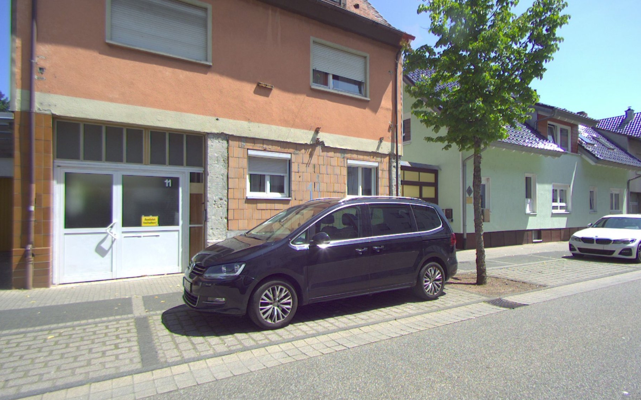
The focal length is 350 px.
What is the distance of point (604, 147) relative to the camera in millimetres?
20501

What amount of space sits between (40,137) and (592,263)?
13.6 m

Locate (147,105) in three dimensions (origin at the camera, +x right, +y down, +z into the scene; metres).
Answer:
(-3.80, -2.01, 7.70)

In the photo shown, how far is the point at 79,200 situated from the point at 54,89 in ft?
6.96

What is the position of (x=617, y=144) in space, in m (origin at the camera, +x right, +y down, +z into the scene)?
(19.38, -3.46, 22.59)

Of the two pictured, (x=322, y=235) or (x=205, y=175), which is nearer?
(x=322, y=235)

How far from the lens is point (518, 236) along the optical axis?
15.6m

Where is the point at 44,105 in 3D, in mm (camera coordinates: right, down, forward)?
(-5309, -1755, 6740)

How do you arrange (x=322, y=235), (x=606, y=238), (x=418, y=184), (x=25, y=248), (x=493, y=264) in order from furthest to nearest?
(x=418, y=184)
(x=606, y=238)
(x=493, y=264)
(x=25, y=248)
(x=322, y=235)

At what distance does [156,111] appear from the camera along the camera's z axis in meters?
7.76

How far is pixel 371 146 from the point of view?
437 inches

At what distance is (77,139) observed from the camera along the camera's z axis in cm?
724

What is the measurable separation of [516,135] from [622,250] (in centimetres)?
590

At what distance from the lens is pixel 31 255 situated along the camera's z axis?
6.56 metres

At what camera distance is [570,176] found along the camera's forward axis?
18.4 meters

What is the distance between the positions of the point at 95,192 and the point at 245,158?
3.38 metres

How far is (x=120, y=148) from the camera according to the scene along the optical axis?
7652 millimetres

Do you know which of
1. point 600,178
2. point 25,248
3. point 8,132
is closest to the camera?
point 25,248

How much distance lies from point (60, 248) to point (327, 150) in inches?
266

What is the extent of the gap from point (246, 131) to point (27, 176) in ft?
14.7

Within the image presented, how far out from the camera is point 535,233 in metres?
16.6

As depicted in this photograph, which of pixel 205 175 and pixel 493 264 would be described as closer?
pixel 205 175

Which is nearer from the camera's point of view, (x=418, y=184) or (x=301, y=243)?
(x=301, y=243)
